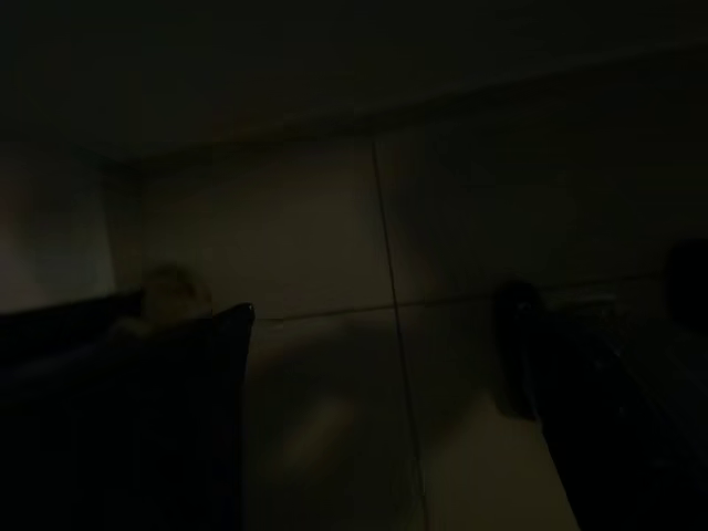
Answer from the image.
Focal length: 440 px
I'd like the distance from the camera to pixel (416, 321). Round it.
62 cm
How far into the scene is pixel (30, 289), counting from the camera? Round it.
51 cm
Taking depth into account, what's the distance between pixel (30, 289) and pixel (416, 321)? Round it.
48 cm
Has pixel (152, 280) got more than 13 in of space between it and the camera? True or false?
true
